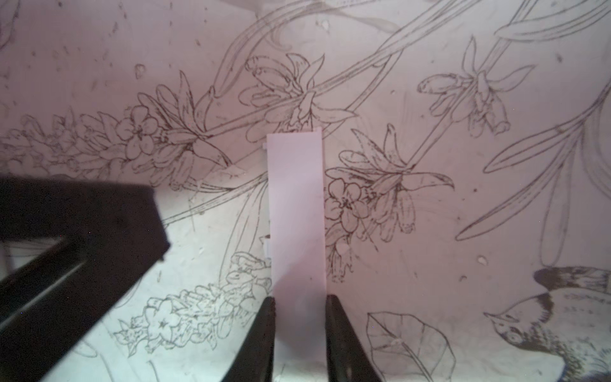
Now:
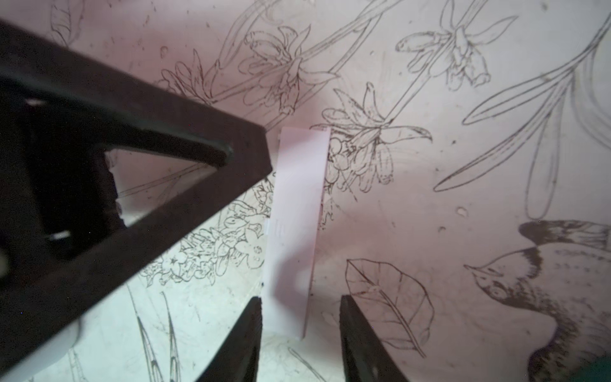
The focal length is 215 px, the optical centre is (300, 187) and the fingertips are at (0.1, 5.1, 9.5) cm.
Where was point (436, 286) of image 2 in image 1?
[457, 335]
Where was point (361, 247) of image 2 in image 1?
[383, 299]
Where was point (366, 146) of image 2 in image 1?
[387, 193]
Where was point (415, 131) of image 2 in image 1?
[437, 178]
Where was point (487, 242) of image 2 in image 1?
[505, 289]
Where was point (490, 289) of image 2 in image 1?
[508, 334]
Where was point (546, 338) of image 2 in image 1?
[555, 376]
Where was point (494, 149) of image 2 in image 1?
[512, 198]
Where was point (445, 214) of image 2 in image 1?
[466, 263]
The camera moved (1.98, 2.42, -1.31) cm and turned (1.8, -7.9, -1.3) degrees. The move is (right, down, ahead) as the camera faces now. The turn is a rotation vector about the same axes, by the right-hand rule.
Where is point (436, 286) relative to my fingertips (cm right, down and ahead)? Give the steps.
Same point in image 1: (457, 335)
Lens distortion: small
With the camera's turn undone = (457, 335) rotated by (-1.8, 7.9, 1.3) degrees = (509, 369)
Shift in y = 369 - 286 = 83 px
Pixels from centre = 369 - 187 = 182 px
Depth = (focal length * move down - pixels from centre * move ahead) / shift = (215 * 2.42 - 182 * (-1.31)) / 83 = (520.3 - (-238.42)) / 83 = 758.72 / 83 = 9.1 cm
Right of the camera ~ 5.8 cm
Down from the camera ~ 3.9 cm
Offset = (right, down, depth) - fingertips = (5.8, 3.9, 9.1) - (0.1, 5.1, 9.5) = (5.7, -1.2, -0.4) cm
Between the fingers? no
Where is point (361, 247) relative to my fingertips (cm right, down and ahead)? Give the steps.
Same point in image 1: (383, 299)
Lens distortion: small
With the camera's turn undone = (383, 299) rotated by (-1.8, 7.9, 1.3) degrees = (418, 318)
Shift in y = 318 - 247 = 71 px
Pixels from centre = 318 - 187 = 131 px
Depth = (focal length * move down - pixels from centre * move ahead) / shift = (215 * 2.42 - 131 * (-1.31)) / 71 = (520.3 - (-171.61)) / 71 = 691.91 / 71 = 9.7 cm
Right of the camera ~ 2.8 cm
Down from the camera ~ 2.5 cm
Offset = (right, down, depth) - fingertips = (2.8, 2.5, 9.7) - (0.1, 5.1, 9.5) = (2.7, -2.6, 0.2) cm
Between the fingers? no
